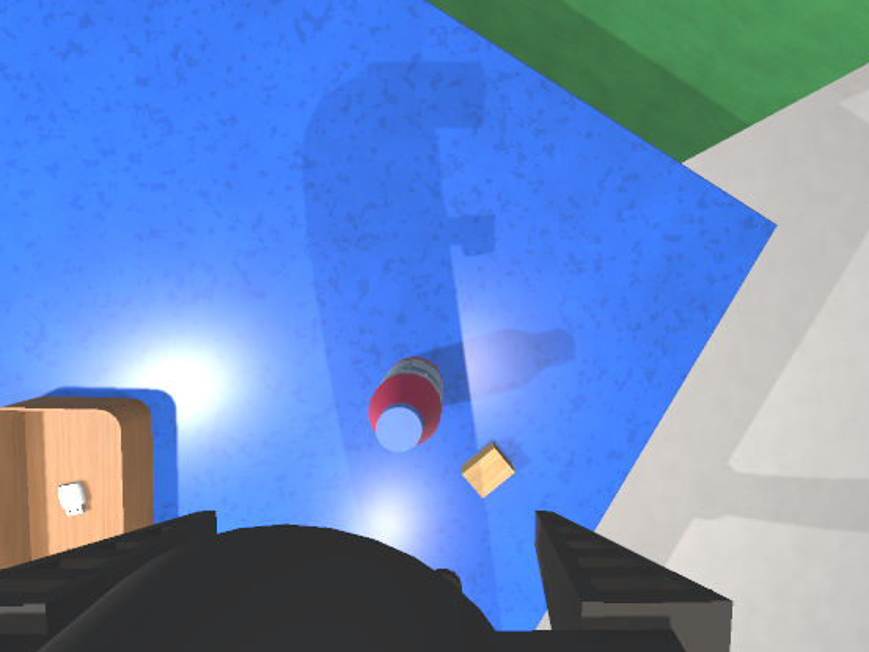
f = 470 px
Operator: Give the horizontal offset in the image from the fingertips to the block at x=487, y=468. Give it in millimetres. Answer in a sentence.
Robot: The lateral offset of the block at x=487, y=468 from the gripper fingertips is 40 millimetres right.
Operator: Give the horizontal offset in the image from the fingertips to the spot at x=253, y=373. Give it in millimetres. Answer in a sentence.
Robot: The lateral offset of the spot at x=253, y=373 from the gripper fingertips is 178 millimetres left.
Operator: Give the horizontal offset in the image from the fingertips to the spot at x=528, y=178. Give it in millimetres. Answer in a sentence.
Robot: The lateral offset of the spot at x=528, y=178 from the gripper fingertips is 79 millimetres right.
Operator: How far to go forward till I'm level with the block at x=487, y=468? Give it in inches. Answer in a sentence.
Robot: In the gripper's forward direction, the gap from the tips to the block at x=487, y=468 measures 12.6 inches.
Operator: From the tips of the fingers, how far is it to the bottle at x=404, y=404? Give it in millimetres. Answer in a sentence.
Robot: The separation between the fingertips and the bottle at x=404, y=404 measures 207 millimetres.
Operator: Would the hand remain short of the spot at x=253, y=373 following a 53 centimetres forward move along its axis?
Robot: no
